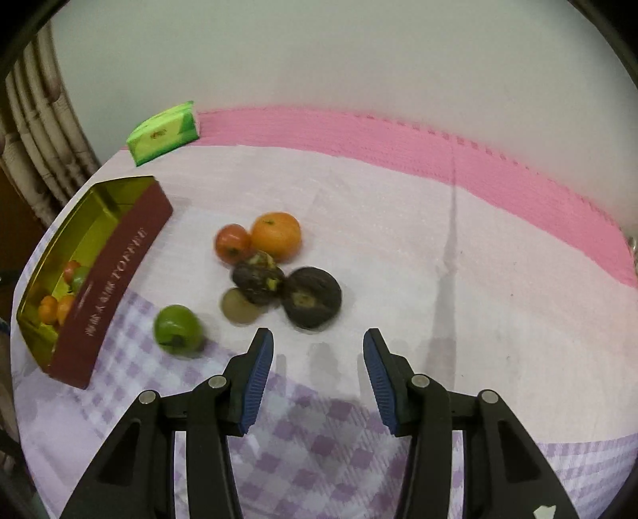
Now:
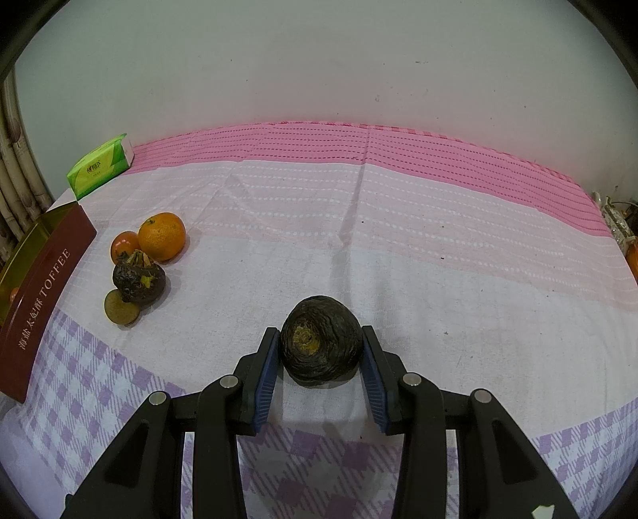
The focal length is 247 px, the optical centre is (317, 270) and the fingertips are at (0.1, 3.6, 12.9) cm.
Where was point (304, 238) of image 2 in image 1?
[414, 259]
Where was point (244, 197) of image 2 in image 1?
[350, 202]
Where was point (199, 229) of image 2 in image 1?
[310, 230]
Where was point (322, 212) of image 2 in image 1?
[426, 234]
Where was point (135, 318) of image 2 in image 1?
[253, 318]
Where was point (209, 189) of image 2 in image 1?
[310, 184]
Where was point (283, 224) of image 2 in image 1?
[393, 240]
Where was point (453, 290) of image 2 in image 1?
[515, 325]
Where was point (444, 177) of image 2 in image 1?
[516, 210]
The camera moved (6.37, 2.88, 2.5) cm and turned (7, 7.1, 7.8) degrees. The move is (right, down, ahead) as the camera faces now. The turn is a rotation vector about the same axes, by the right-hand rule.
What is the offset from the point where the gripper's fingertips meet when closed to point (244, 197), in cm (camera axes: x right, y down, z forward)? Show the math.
In image 1: (350, 202)
Lens distortion: too large to triangulate
Estimated depth: about 21.5 cm
Right of the camera: about -6.8 cm
Down from the camera: about -6.8 cm
Offset = (right, down, depth) - fingertips = (-6.8, -6.8, 21.5) - (0.1, 3.6, 12.9) = (-6.9, -10.4, 8.6) cm
Would the fingertips close on that exact spot? no
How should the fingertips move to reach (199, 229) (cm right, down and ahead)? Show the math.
In image 1: (310, 230)
Lens distortion: too large to triangulate
Estimated depth: about 19.0 cm
Right of the camera: about -10.0 cm
Down from the camera: about -3.5 cm
Offset = (right, down, depth) - fingertips = (-10.0, -3.5, 19.0) - (0.1, 3.6, 12.9) = (-10.1, -7.1, 6.1) cm
Would the fingertips close on that exact spot? no
